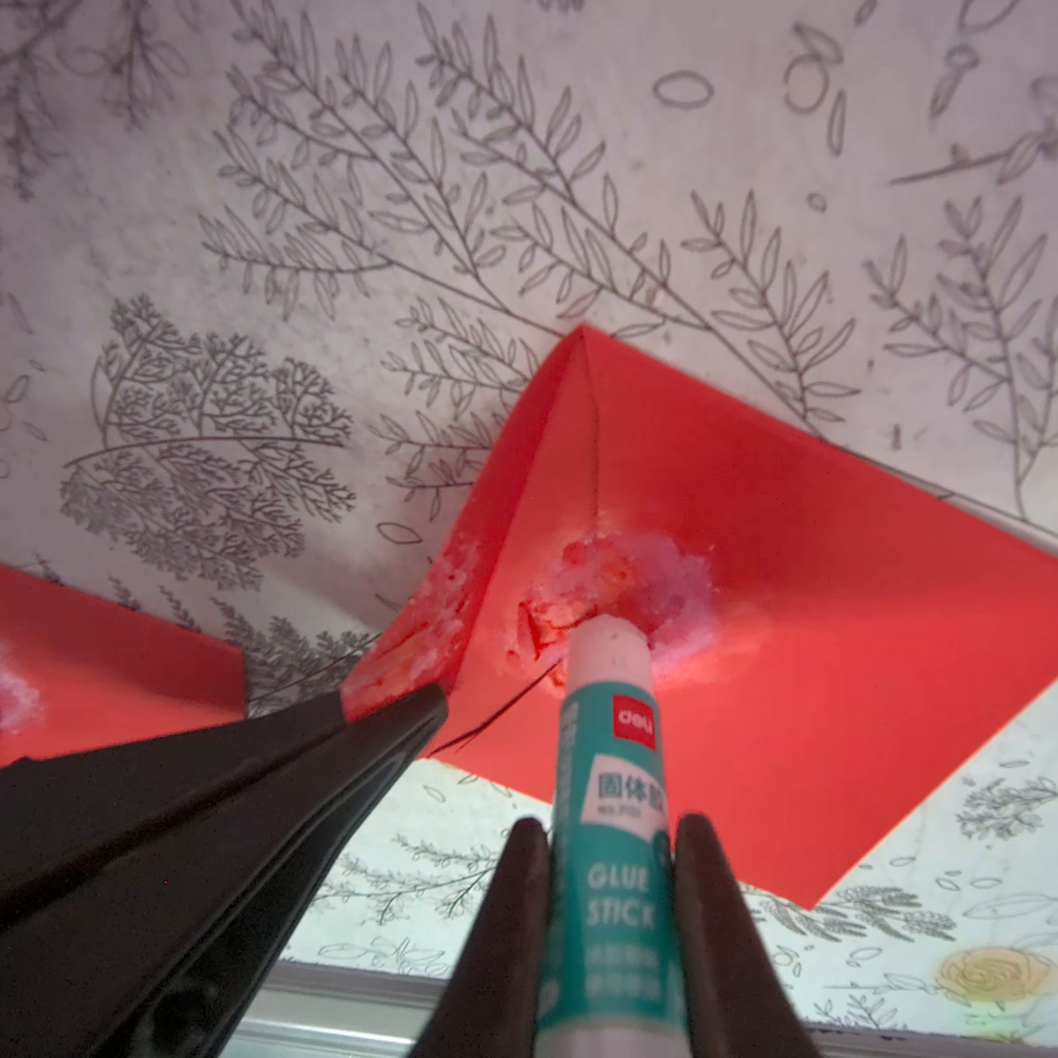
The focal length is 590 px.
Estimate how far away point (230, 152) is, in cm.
9.1
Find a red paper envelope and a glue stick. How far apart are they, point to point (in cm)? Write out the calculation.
Red paper envelope: at (857, 626), depth ≈ 11.2 cm
Glue stick: at (610, 1001), depth ≈ 6.5 cm
Gap in the image plane ≈ 5.6 cm
Depth gap = 11.2 - 6.5 = 4.7 cm
Total distance = sqrt(gap in the image plane^2 + depth gap^2) = sqrt(5.6^2 + 4.7^2) = 7.3 cm
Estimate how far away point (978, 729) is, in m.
0.123
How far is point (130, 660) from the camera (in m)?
0.143
